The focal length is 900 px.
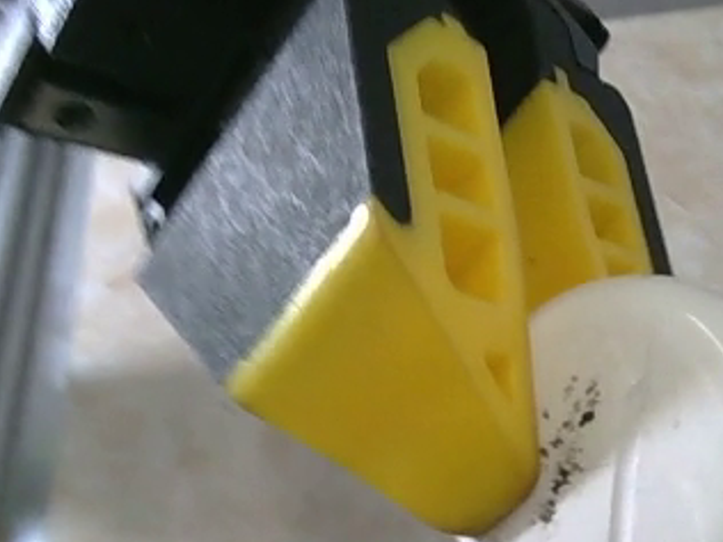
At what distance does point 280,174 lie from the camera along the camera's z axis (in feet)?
0.383

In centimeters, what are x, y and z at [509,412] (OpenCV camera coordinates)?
(1.7, 1.7, 10.3)

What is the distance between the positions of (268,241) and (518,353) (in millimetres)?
34

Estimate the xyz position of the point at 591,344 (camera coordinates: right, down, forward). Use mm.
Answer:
(27, 9, 104)

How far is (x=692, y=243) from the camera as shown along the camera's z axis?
0.476 m

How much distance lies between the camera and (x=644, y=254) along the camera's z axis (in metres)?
0.140

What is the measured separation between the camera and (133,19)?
5.34 inches

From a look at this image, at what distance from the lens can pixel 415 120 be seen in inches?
4.41

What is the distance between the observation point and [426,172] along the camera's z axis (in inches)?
4.33

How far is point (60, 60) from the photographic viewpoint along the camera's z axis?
0.472ft

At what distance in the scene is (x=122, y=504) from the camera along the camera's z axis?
0.396 meters

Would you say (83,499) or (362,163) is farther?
(83,499)

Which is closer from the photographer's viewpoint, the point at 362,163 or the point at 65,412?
the point at 362,163

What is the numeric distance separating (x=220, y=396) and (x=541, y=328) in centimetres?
33.9

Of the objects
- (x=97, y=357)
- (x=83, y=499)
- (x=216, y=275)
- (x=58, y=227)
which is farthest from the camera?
(x=58, y=227)

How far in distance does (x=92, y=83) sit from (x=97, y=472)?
298 millimetres

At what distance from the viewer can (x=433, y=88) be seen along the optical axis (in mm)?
121

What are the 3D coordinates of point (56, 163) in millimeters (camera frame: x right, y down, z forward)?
(-192, -68, 602)

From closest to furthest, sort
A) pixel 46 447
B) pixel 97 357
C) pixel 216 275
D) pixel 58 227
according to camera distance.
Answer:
pixel 216 275, pixel 46 447, pixel 97 357, pixel 58 227

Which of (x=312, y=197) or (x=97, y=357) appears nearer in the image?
(x=312, y=197)

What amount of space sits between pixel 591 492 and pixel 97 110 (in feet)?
0.324

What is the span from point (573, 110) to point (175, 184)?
0.066m

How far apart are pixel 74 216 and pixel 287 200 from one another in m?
0.471
